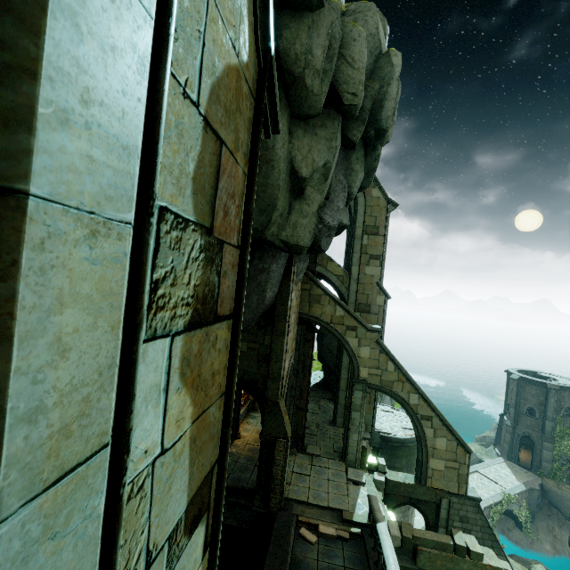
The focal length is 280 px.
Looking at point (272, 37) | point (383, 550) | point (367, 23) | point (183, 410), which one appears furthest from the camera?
point (367, 23)

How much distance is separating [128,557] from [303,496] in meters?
13.9

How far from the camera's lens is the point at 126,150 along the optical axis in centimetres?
103

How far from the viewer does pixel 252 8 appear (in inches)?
91.9

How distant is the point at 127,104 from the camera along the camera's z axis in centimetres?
101

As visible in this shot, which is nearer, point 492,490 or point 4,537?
point 4,537

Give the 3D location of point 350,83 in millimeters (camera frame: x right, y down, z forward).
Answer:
(2347, -7233, 10219)

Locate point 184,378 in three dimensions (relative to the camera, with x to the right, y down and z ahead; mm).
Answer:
(-639, 593, 1816)

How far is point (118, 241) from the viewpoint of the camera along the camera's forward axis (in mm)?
1033

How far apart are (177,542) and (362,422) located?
1540cm

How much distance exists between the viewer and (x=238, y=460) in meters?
14.8

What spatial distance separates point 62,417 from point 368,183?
49.9 feet

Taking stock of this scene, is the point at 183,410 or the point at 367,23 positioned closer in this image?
the point at 183,410

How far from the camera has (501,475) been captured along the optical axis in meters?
29.7

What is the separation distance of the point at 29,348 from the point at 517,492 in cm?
3977

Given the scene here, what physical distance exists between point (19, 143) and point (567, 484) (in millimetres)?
46295

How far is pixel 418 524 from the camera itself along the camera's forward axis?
2217 cm

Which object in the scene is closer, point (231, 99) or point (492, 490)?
point (231, 99)

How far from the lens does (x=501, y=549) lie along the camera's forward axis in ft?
46.6

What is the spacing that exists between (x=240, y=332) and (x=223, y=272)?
647 mm

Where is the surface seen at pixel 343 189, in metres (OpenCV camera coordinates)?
(2.62, -4.30, 12.81)

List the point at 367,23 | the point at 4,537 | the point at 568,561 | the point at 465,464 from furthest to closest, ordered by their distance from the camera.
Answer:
the point at 568,561
the point at 465,464
the point at 367,23
the point at 4,537

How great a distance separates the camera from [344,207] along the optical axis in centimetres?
1305
